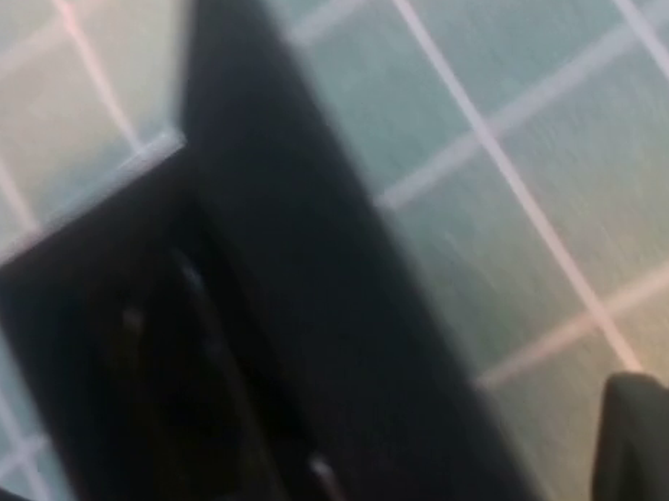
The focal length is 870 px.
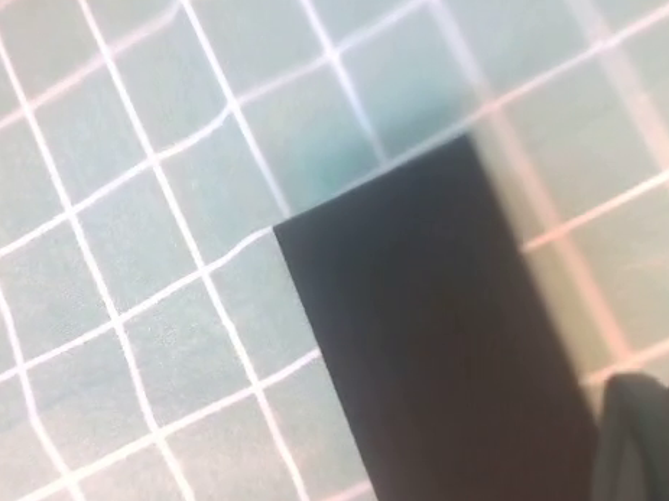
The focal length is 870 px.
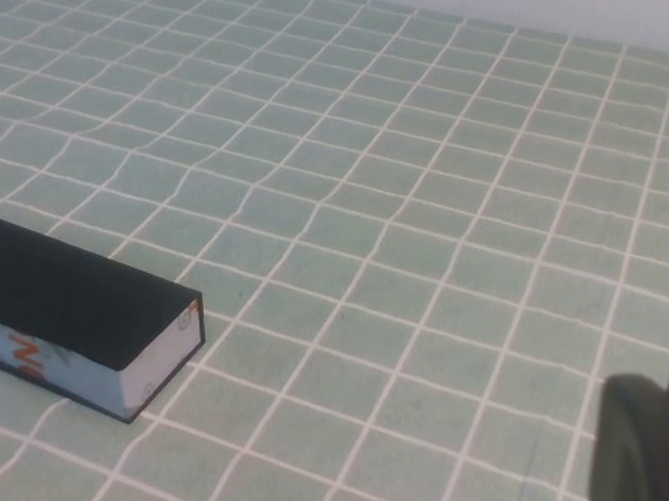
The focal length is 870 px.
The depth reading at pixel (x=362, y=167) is 24.5 inches.
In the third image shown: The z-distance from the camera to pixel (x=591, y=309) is 19.8 inches.
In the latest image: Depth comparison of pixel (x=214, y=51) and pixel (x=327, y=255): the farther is pixel (x=214, y=51).
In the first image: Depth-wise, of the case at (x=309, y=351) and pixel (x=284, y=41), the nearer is the case at (x=309, y=351).
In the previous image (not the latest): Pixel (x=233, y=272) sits 12.4 inches from the camera.
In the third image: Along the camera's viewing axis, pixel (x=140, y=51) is 30.1 inches out.
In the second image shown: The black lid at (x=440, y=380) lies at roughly 10.0 inches from the camera.
